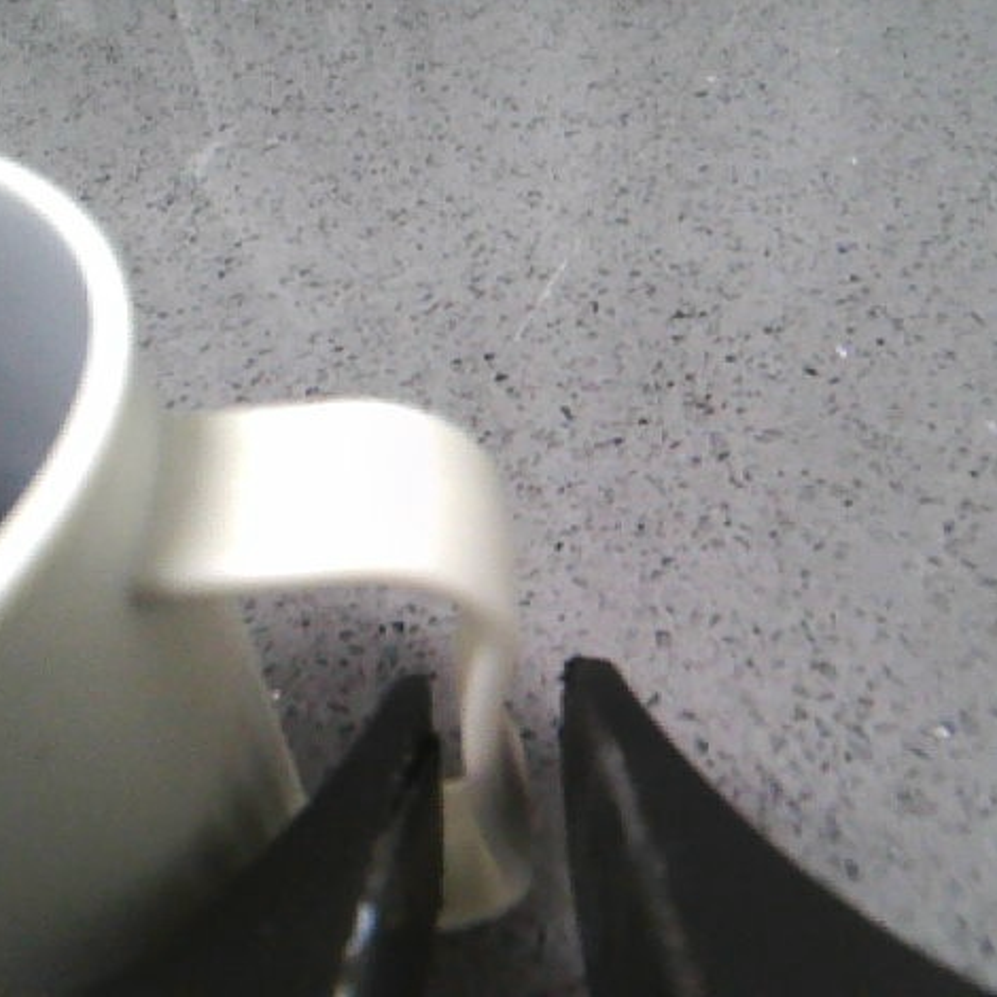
Would the gripper have to move left or right to meet the cup at column 56, row 758?
=> left
What's the range from the camera to the cup at column 56, row 758? No need to be exact.
=> 56 mm
